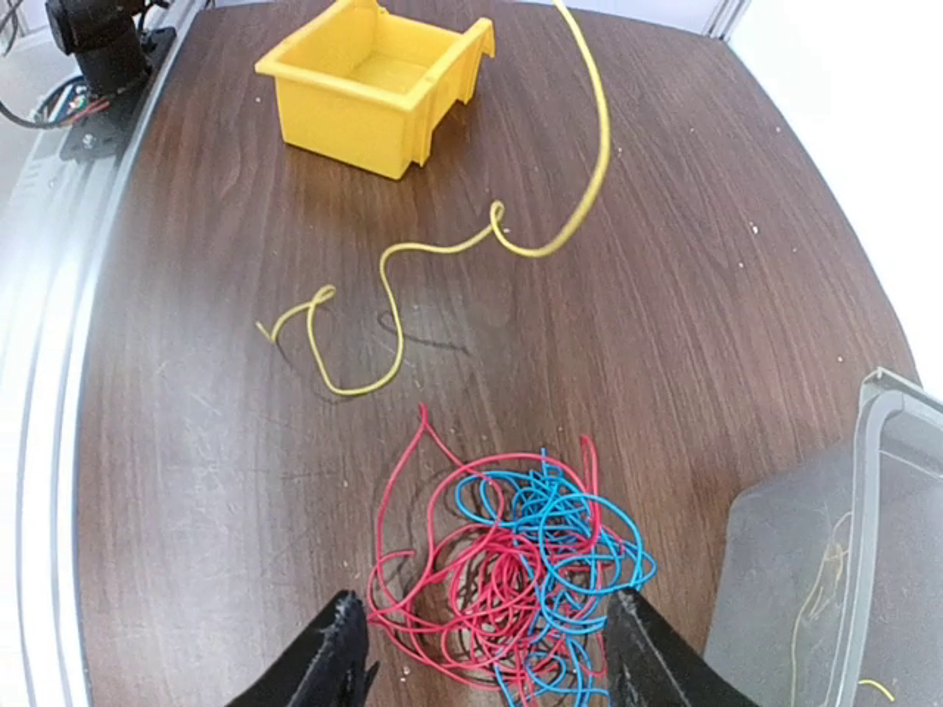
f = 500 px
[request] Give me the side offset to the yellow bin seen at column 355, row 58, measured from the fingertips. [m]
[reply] 0.110 meters left.
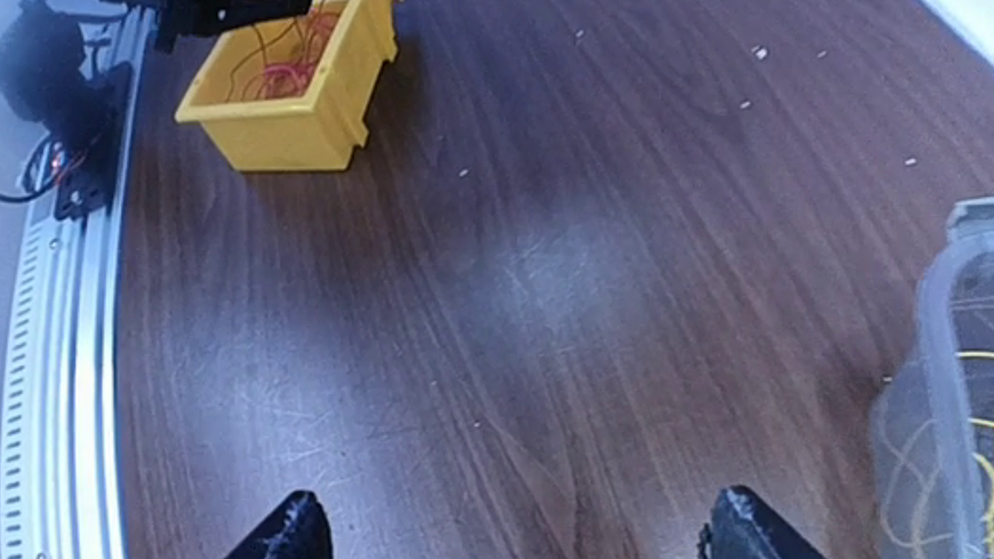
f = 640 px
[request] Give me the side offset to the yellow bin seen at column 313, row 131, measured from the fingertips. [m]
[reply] 0.134 meters left.
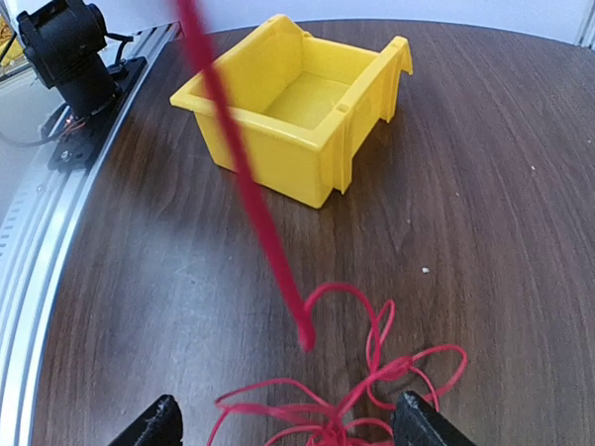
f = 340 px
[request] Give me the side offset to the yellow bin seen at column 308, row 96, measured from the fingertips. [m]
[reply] 0.021 meters right.
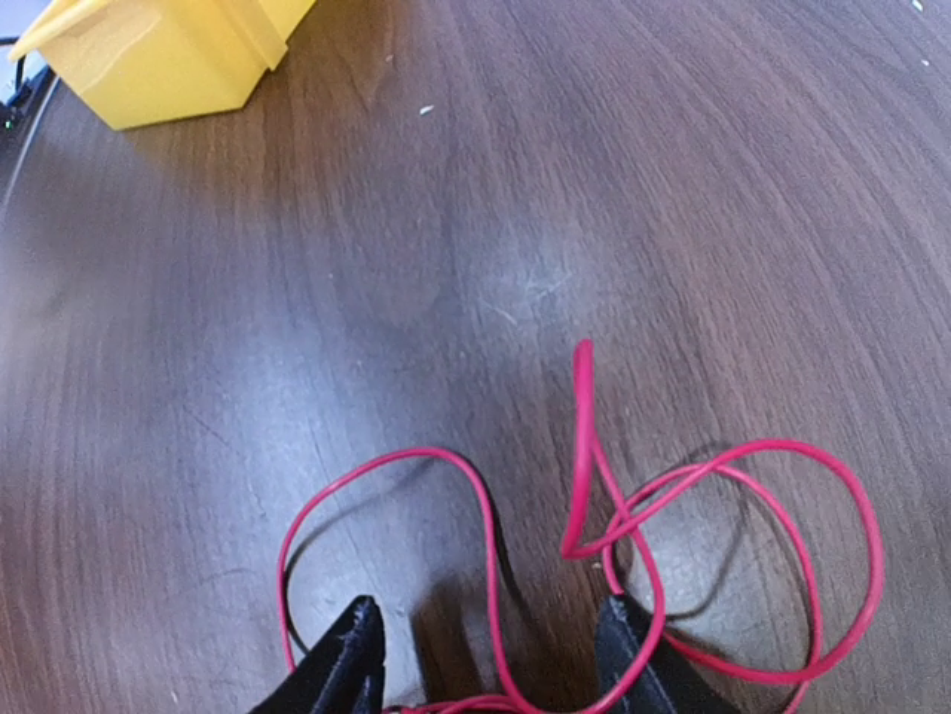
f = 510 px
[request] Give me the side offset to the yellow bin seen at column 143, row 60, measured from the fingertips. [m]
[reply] 0.138 meters left.
